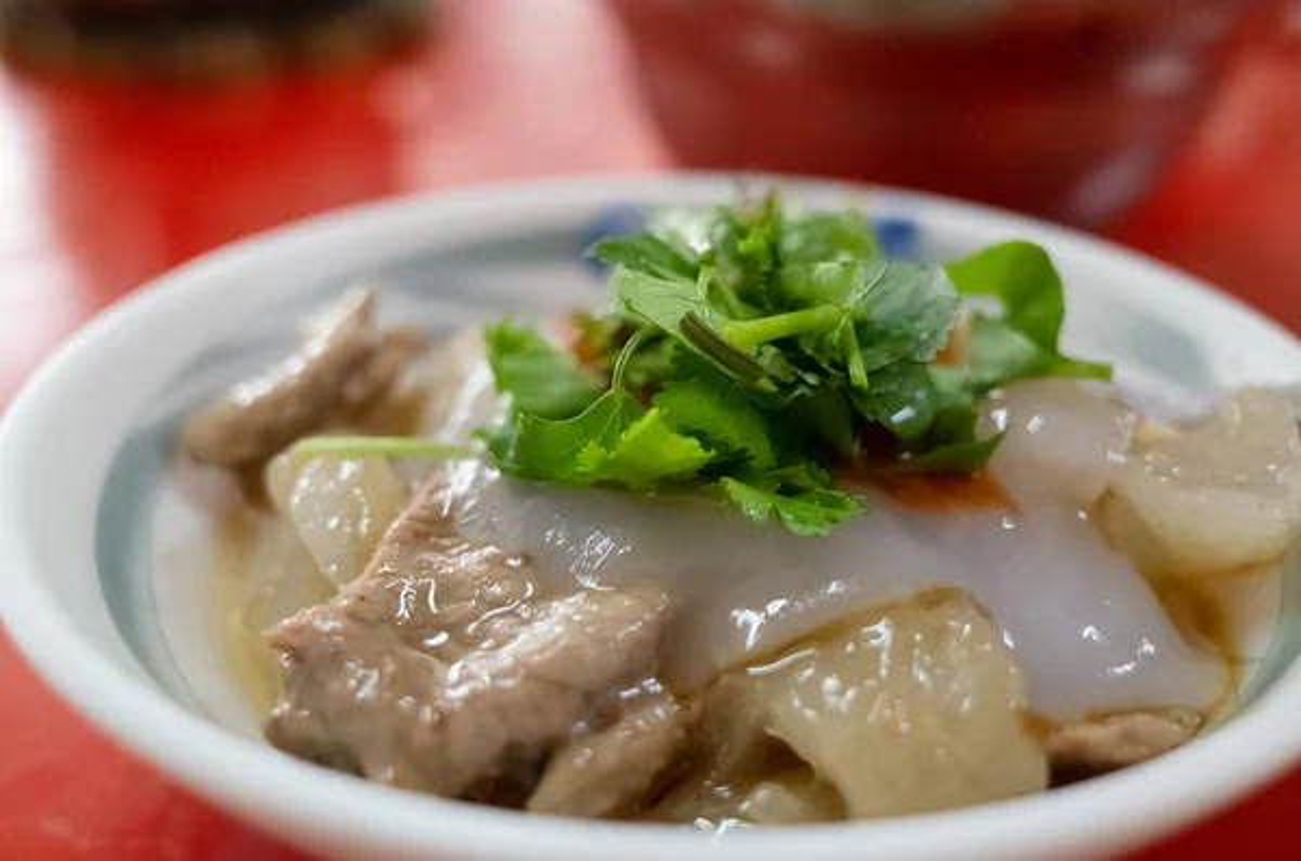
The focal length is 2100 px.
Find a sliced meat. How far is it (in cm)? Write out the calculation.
Pixel: (454, 664)
Edges: (285, 686), (662, 630)
Size in pixels = √((662 - 285)² + (686 - 630)²) = 381 px
True size ≈ 3.2 cm
Distance from the camera = focal length × true size / size in pixels = 2100 × 3.2 / 381 = 17.6 cm
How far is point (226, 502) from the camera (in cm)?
21.9
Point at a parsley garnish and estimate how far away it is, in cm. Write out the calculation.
Pixel: (773, 365)
Edges: (508, 400), (1059, 326)
Size in pixels = √((1059 - 508)² + (400 - 326)²) = 556 px
True size ≈ 5.1 cm
Distance from the camera = focal length × true size / size in pixels = 2100 × 5.1 / 556 = 19.3 cm
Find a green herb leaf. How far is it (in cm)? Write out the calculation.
Pixel: (1020, 315)
Edges: (987, 248), (1041, 376)
Size in pixels = √((1041 - 987)² + (376 - 248)²) = 139 px
True size ≈ 1.4 cm
Distance from the camera = focal length × true size / size in pixels = 2100 × 1.4 / 139 = 21.2 cm
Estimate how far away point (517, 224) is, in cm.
25.6
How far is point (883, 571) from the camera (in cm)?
18.4
